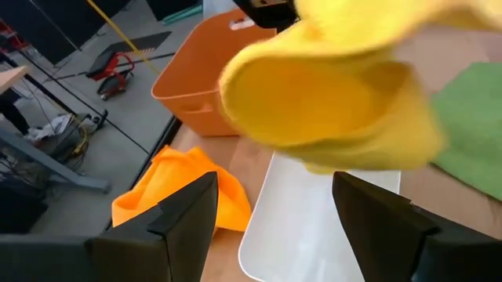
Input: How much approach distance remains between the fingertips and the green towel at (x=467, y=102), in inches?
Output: Roughly 8.6 in
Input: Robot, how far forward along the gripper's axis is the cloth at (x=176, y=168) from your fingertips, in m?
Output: Roughly 0.274 m
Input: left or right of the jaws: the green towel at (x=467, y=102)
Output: Right
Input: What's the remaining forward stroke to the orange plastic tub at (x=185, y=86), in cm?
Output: Roughly 42.1 cm
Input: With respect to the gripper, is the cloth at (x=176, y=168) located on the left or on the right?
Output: Left
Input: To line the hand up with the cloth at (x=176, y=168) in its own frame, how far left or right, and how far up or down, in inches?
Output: Left 5.3 in, down 4.8 in
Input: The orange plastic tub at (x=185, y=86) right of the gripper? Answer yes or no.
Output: No
